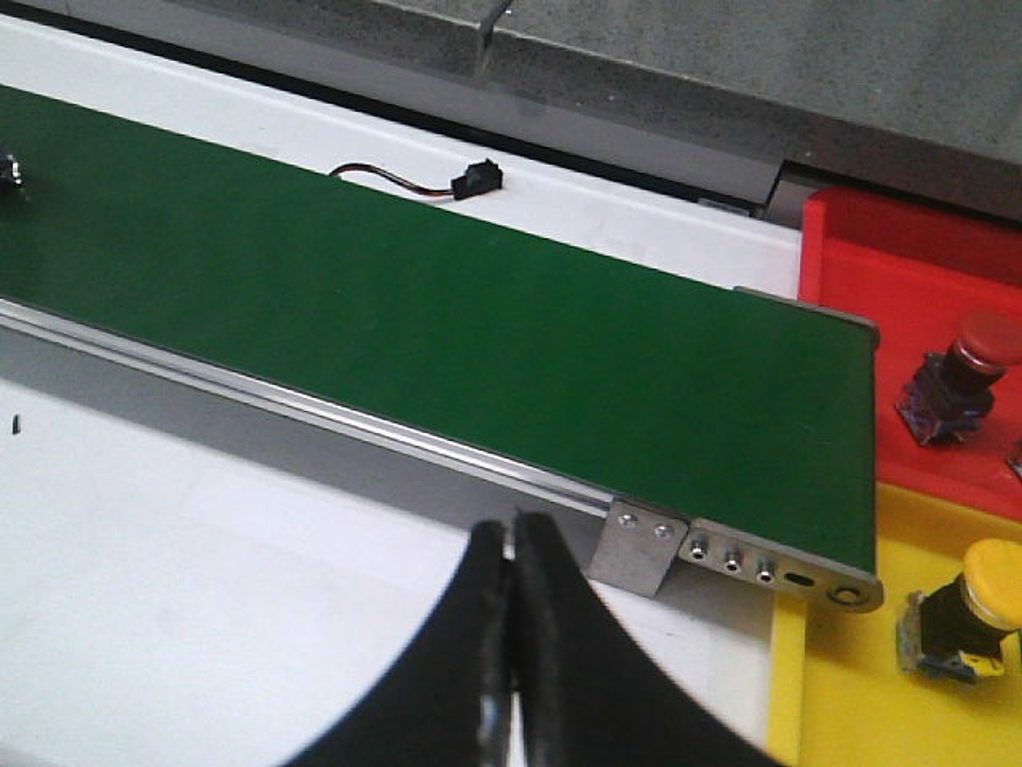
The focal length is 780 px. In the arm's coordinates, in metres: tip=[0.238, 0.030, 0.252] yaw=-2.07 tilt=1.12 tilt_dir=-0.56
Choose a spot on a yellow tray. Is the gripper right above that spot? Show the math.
Yellow tray: pixel (847, 707)
Where the gripper would land: below the image
Offset right in the image ≈ 0.171 m
Offset up in the image ≈ 0.075 m
Image right, in the arm's axes = (cos(yaw), sin(yaw)) = (cos(-2.07), sin(-2.07)) = (-0.479, -0.878)
Image up, in the arm's axes = (-sin(yaw), cos(yaw)) = (0.878, -0.479)
Move = offset right × image right + offset up × image up = 0.171 × (-0.479, -0.878) + 0.075 × (0.878, -0.479) = (-0.016, -0.186) m
Target = tip + move = (0.238, 0.030) + (-0.016, -0.186) = (0.222, -0.156) m
Distance to move = √((-0.016)² + (-0.186)²) = 0.187 m
Lined up (within 0.02 m)? 0.187 ≥ 0.02, so no
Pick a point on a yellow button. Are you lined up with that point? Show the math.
Yellow button: pixel (995, 558)
Where the gripper would land: below the image
Offset right in the image ≈ 0.213 m
Offset up in the image ≈ 0.107 m
Image right, in the arm's axes = (cos(yaw), sin(yaw)) = (cos(-2.07), sin(-2.07)) = (-0.479, -0.878)
Image up, in the arm's axes = (-sin(yaw), cos(yaw)) = (0.878, -0.479)
Move = offset right × image right + offset up × image up = 0.213 × (-0.479, -0.878) + 0.107 × (0.878, -0.479) = (-0.008, -0.238) m
Target = tip + move = (0.238, 0.030) + (-0.008, -0.238) = (0.230, -0.208) m
Distance to move = √((-0.008)² + (-0.238)²) = 0.238 m
Lined up (within 0.02 m)? 0.238 ≥ 0.02, so no
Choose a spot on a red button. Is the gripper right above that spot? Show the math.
Red button: pixel (992, 334)
Where the gripper would land: below the image
Offset right in the image ≈ 0.264 m
Offset up in the image ≈ 0.234 m
Image right, in the arm's axes = (cos(yaw), sin(yaw)) = (cos(-2.07), sin(-2.07)) = (-0.479, -0.878)
Image up, in the arm's axes = (-sin(yaw), cos(yaw)) = (0.878, -0.479)
Move = offset right × image right + offset up × image up = 0.264 × (-0.479, -0.878) + 0.234 × (0.878, -0.479) = (0.079, -0.344) m
Target = tip + move = (0.238, 0.030) + (0.079, -0.344) = (0.317, -0.314) m
Distance to move = √(0.079² + (-0.344)²) = 0.353 m
Lined up (within 0.02 m)? 0.353 ≥ 0.02, so no
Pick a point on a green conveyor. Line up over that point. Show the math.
Green conveyor: pixel (690, 398)
Where the gripper would land: below the image
Offset right in the image ≈ 0.101 m
Offset up in the image ≈ 0.187 m
Image right, in the arm's axes = (cos(yaw), sin(yaw)) = (cos(-2.07), sin(-2.07)) = (-0.479, -0.878)
Image up, in the arm's axes = (-sin(yaw), cos(yaw)) = (0.878, -0.479)
Move = offset right × image right + offset up × image up = 0.101 × (-0.479, -0.878) + 0.187 × (0.878, -0.479) = (0.116, -0.178) m
Target = tip + move = (0.238, 0.030) + (0.116, -0.178) = (0.354, -0.148) m
Distance to move = √(0.116² + (-0.178)²) = 0.212 m
Already lined up (within 0.02 m)? 0.212 ≥ 0.02, so no
